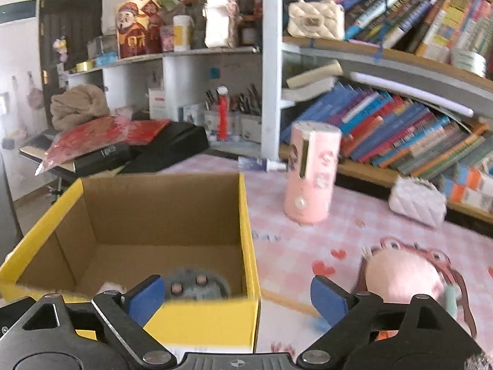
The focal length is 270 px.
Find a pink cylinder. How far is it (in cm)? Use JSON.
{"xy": [315, 142], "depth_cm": 38.5}
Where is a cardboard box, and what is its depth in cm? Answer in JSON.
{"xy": [123, 229], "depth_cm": 38.7}
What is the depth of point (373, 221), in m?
0.465
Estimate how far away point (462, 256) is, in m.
0.365
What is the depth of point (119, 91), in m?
1.047
